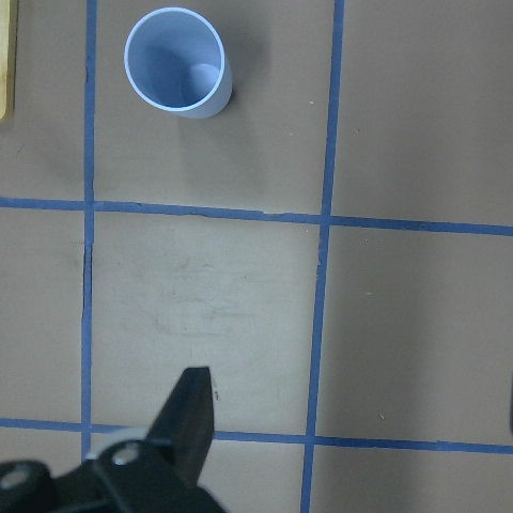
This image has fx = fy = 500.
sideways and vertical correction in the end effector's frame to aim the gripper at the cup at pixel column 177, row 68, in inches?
It's 6.3 in left and 5.8 in up in the gripper's frame.
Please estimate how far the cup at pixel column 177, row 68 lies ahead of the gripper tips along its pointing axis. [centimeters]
35.2 cm along the approach axis.
